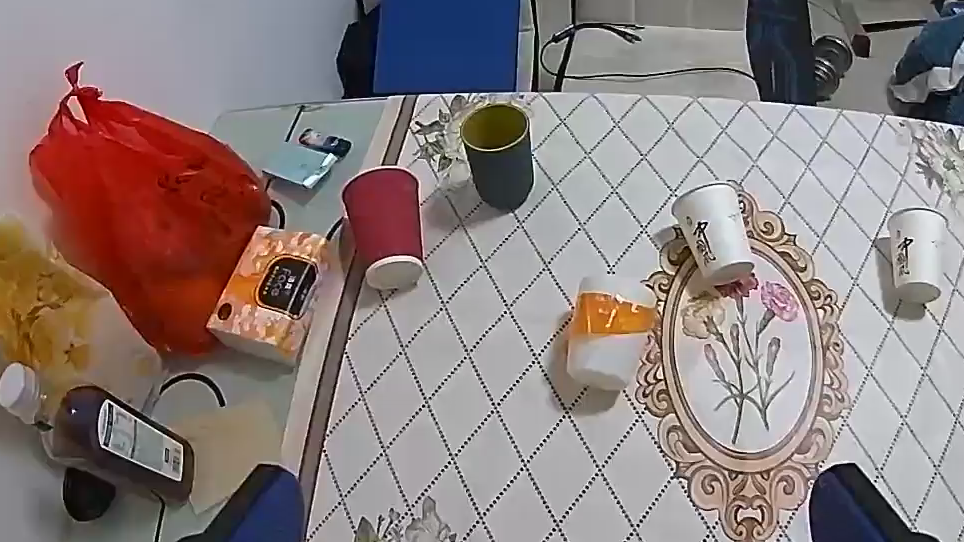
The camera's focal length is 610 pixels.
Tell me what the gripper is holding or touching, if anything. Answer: The gripper doesn't appear to be holding anything.
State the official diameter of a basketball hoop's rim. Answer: A basketball hoop's rim is 18 inches (about 46 cm) across on the inside.
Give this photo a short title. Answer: Cups on a patterned tablecloth
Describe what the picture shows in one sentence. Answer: Several cups stand on a white tablecloth with a diamond and floral pattern, with a red plastic bag, an orange patterned box and a dark bottle off to the left.
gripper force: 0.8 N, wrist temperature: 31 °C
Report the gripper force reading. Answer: 0.8 N
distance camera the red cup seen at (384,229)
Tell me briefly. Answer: 62.1 cm.
